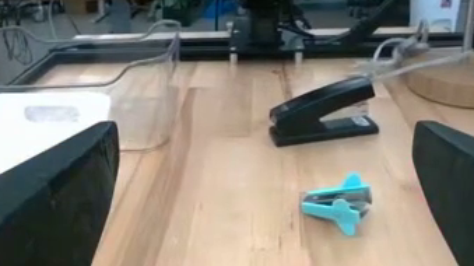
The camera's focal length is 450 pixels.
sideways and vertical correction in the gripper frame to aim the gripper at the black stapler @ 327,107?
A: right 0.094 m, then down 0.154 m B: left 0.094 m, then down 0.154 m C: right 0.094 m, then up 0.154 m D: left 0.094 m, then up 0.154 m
A
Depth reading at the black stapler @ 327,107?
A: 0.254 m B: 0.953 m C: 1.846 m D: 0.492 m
D
